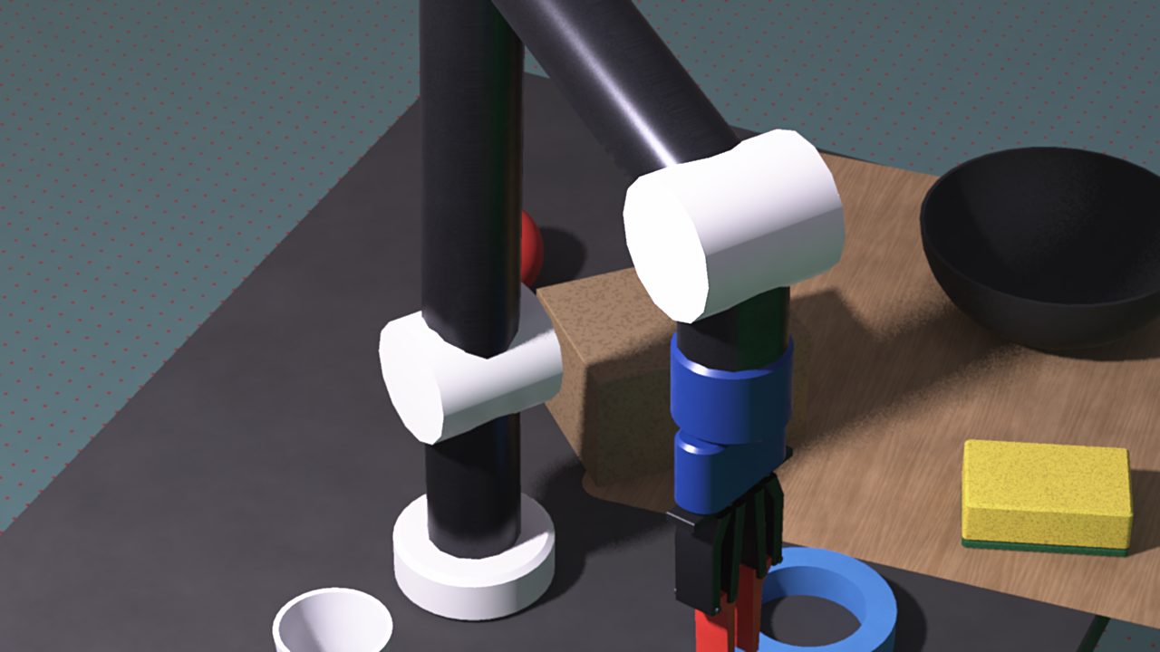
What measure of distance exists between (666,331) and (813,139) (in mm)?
1927

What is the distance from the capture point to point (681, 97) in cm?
173.9

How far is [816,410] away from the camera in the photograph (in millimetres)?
2294

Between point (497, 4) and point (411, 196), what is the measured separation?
69.5cm

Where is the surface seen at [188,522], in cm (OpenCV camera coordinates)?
(-25.3, 12.7, 219.6)

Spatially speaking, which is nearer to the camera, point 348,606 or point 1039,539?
point 348,606

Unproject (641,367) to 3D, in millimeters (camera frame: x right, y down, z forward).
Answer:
(39, 27, 2189)

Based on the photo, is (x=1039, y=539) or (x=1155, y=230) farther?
(x=1155, y=230)

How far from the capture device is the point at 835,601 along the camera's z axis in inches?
84.12

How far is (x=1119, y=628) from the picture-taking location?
3406 millimetres

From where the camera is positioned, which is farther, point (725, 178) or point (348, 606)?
point (348, 606)

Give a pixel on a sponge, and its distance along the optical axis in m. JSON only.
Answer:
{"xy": [1046, 498], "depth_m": 2.162}

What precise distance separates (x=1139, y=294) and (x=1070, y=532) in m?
0.278

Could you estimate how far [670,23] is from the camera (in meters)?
4.333

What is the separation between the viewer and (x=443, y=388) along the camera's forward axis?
6.590 feet

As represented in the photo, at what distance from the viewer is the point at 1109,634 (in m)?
3.398

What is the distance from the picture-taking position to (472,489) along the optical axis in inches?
81.92

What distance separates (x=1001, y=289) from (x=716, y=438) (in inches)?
26.78
